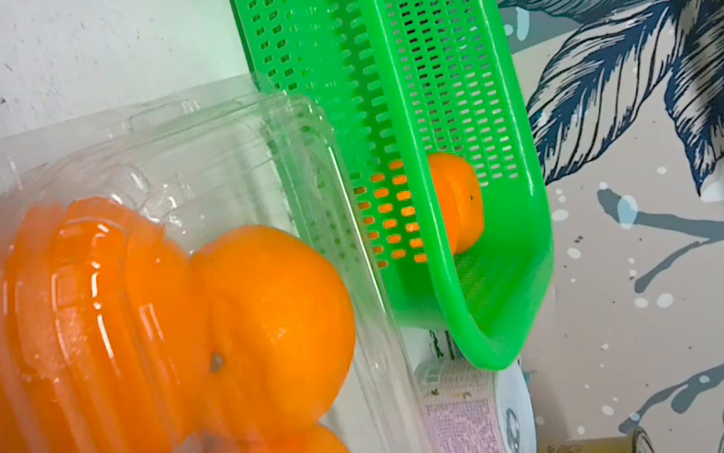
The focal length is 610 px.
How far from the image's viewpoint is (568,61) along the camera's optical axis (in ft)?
1.911

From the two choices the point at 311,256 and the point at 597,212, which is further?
the point at 597,212

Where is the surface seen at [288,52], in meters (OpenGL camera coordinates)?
(-0.040, 0.088, -0.320)

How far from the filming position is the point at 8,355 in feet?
0.421

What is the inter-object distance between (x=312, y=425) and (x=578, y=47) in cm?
47.2

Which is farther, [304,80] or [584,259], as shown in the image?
[584,259]

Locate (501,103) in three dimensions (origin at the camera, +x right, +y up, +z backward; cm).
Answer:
(11.2, 9.6, -50.3)

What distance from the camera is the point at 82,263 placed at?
0.141 metres

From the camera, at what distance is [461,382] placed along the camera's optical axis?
0.428 m

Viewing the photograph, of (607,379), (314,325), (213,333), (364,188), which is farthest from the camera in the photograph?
(607,379)

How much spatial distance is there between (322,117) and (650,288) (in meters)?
0.440

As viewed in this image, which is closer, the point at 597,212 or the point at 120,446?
the point at 120,446

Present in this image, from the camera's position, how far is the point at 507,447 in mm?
408

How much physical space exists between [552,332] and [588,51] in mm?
270

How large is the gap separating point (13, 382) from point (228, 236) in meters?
0.097

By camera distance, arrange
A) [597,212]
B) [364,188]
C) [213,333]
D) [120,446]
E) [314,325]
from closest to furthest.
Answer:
1. [120,446]
2. [213,333]
3. [314,325]
4. [364,188]
5. [597,212]

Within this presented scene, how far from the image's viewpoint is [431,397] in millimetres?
432

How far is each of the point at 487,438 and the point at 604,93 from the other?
331 millimetres

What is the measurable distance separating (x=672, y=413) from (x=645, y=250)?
0.521 feet

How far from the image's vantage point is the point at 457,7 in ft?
1.653

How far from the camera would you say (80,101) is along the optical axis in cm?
23.1

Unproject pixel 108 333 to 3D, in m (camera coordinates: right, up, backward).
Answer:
(-0.060, -0.023, -0.142)

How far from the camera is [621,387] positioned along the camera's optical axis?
656mm
